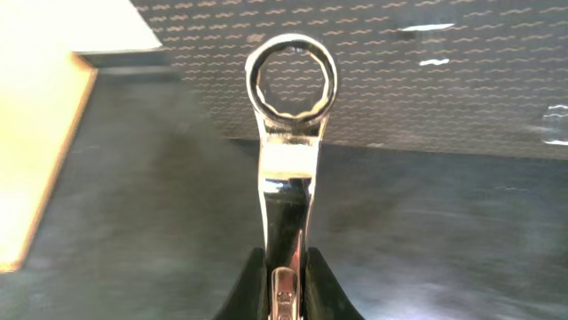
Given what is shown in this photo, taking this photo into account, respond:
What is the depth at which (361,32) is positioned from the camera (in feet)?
0.868

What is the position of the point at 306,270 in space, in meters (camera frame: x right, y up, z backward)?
(0.008, -0.031, -0.082)

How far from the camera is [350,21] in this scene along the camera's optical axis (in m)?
0.258

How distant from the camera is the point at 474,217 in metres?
0.397

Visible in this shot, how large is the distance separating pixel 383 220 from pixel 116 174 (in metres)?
0.501

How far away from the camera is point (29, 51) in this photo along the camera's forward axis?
56.8 cm

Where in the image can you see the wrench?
[291,133]

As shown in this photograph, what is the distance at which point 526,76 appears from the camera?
0.267 m

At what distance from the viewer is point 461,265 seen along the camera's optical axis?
381 millimetres

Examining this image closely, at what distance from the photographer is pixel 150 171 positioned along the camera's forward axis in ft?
1.810

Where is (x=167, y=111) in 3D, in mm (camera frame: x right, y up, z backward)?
(-232, 103, -597)

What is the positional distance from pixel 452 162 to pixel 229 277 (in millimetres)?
381

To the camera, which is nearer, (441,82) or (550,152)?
(441,82)

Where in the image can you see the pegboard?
(445, 89)

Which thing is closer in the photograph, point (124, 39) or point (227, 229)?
point (227, 229)

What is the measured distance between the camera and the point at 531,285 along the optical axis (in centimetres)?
35.8

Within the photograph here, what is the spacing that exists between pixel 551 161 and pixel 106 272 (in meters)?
0.704

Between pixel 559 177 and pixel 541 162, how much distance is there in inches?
1.16
